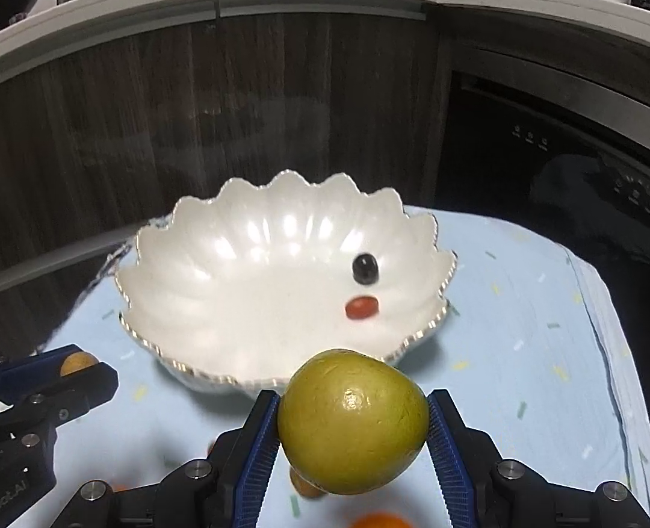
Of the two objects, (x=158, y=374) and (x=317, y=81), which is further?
(x=317, y=81)

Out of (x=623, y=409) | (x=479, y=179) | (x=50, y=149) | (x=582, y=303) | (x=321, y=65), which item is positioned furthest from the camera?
(x=479, y=179)

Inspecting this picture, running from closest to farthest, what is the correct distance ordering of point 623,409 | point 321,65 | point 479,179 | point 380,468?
point 380,468 < point 623,409 < point 321,65 < point 479,179

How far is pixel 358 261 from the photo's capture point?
0.35m

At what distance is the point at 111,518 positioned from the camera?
0.05 metres

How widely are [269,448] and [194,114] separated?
541 mm

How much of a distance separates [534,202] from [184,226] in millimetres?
490

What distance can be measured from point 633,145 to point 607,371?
27.9 cm

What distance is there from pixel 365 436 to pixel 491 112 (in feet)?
1.95

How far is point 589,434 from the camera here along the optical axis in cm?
20.9

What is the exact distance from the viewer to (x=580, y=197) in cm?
42.0

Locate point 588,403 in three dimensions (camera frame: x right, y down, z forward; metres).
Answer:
(0.214, 0.110, 0.231)

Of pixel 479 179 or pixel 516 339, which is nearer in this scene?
pixel 516 339

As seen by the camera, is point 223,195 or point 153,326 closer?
point 153,326

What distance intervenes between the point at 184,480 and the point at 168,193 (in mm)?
578

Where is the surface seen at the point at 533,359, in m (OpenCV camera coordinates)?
(0.179, 0.080, 0.276)

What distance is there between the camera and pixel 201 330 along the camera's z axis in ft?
1.01

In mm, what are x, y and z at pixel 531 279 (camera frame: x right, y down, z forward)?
(224, 13, 361)

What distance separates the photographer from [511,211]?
1.830 ft

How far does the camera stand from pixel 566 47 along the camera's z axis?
0.36m

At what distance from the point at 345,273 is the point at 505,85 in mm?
407

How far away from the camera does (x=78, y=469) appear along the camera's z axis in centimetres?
19.9

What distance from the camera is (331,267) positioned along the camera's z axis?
1.246 ft
